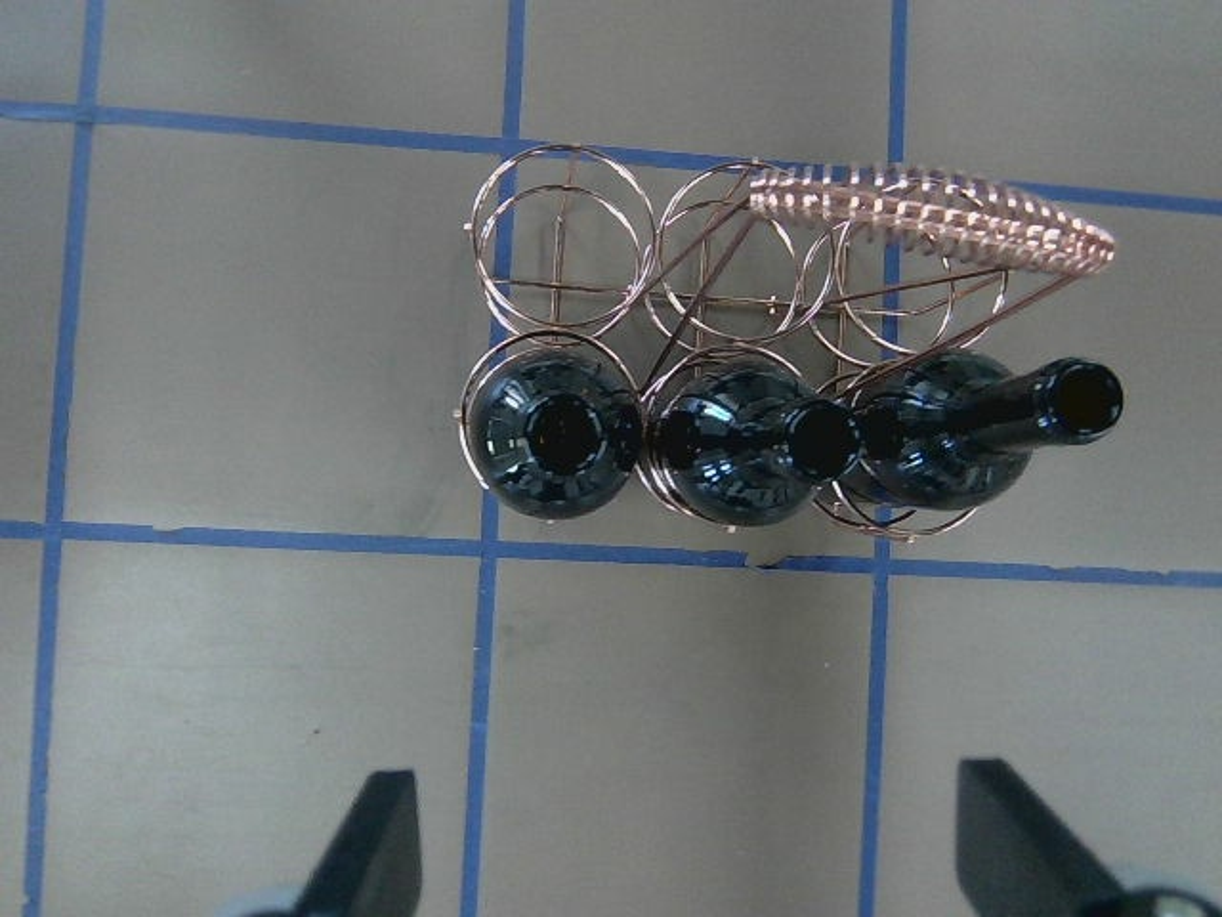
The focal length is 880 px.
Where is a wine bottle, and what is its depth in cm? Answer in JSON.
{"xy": [951, 425], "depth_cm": 32.0}
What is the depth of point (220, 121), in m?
0.511
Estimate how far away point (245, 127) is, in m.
0.512
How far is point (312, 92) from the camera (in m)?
0.515
